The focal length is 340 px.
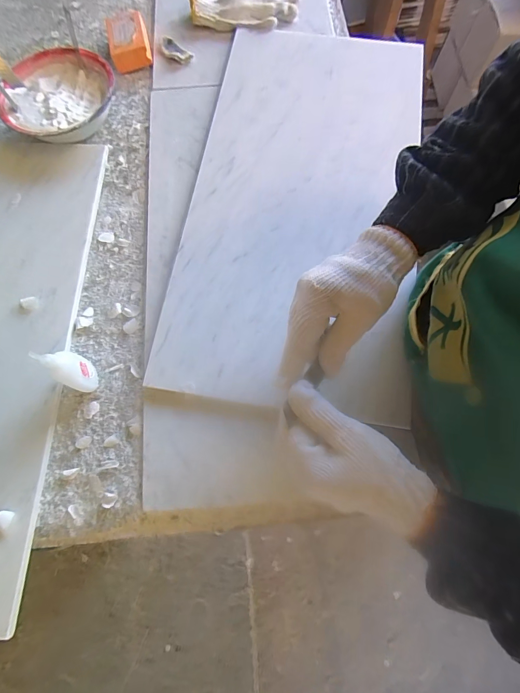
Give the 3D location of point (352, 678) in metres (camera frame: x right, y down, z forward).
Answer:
(0.259, 0.930, 0.946)

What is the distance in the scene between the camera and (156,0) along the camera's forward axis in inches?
23.22

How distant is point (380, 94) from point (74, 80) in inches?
18.29

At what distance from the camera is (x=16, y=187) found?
0.47 m

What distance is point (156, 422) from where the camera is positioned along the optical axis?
386mm

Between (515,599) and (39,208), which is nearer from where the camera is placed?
(515,599)

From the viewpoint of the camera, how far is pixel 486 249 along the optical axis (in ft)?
0.81

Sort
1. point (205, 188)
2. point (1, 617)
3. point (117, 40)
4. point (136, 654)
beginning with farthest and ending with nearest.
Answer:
point (136, 654)
point (117, 40)
point (205, 188)
point (1, 617)

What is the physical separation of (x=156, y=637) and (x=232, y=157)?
4.038 ft

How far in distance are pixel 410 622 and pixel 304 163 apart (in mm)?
1253

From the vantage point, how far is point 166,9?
578 millimetres

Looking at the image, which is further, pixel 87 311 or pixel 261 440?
pixel 87 311

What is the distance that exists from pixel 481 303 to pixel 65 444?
0.43m

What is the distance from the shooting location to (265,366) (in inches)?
15.61

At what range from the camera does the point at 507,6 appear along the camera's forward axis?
1068 millimetres

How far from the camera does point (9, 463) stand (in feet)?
1.23

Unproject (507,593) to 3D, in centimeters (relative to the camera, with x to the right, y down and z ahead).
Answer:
(16.9, 16.9, 22.9)

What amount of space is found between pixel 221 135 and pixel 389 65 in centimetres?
30.4

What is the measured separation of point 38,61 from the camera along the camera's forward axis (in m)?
0.50

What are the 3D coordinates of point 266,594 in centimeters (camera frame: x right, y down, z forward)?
(1.9, 74.5, 101.5)

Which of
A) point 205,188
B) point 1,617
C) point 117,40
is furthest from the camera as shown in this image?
point 117,40

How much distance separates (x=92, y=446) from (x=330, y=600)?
39.04 inches
